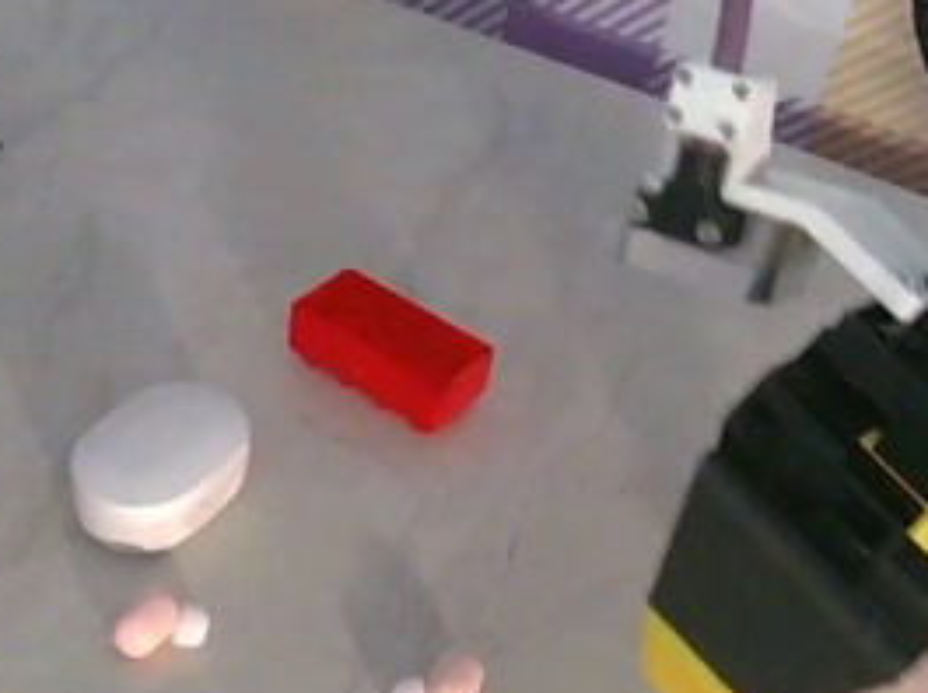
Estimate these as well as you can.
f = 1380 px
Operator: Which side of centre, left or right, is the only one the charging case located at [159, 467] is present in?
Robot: Left
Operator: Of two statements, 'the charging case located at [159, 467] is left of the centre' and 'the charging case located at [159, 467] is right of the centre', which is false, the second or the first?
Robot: The second
